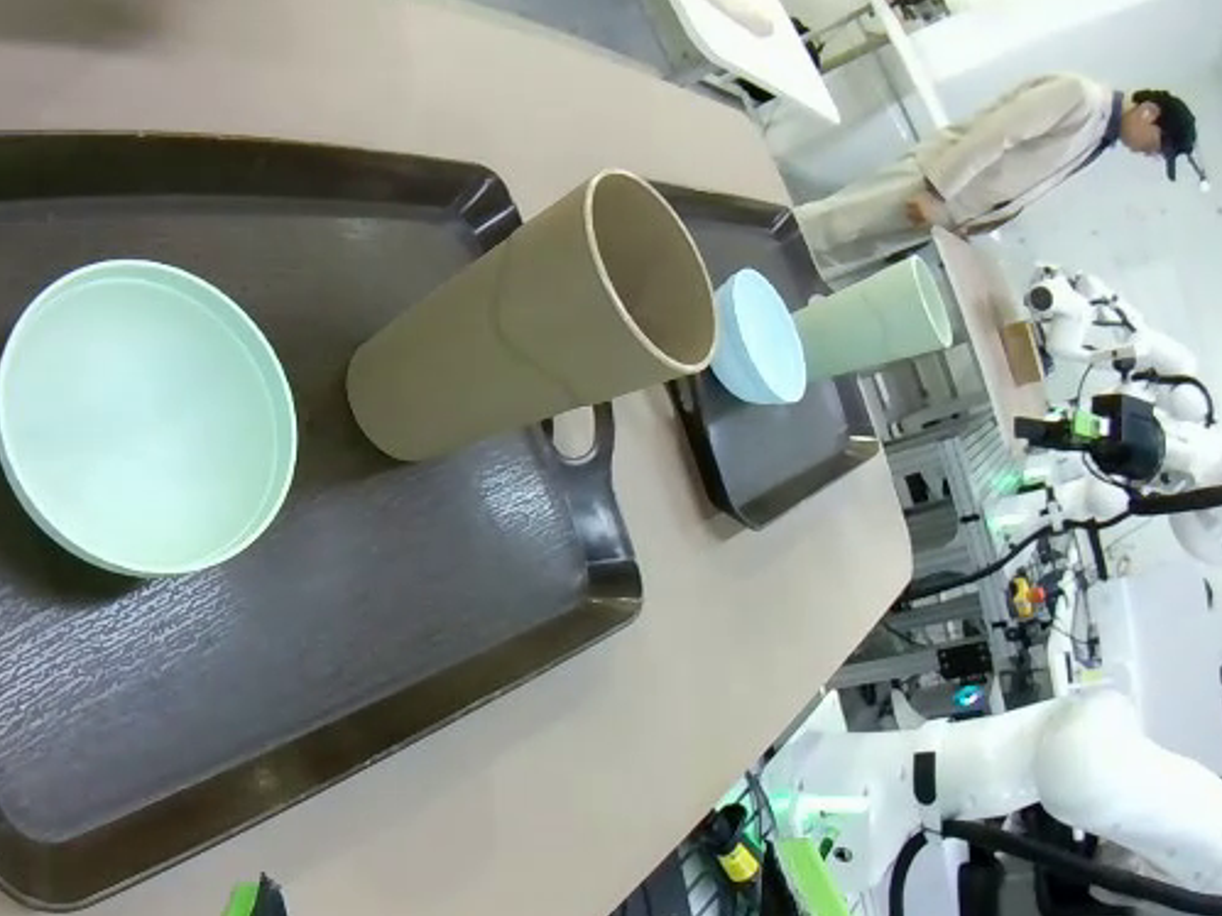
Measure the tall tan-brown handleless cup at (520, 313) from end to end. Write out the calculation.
True span ~ 17.9 cm
Edge pixels: (347, 370), (699, 255)
Span in the image = sqrt((699 - 347)**2 + (370 - 255)**2) = 370 px
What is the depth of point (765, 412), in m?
0.78
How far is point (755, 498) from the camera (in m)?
0.73
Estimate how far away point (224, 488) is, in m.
0.34
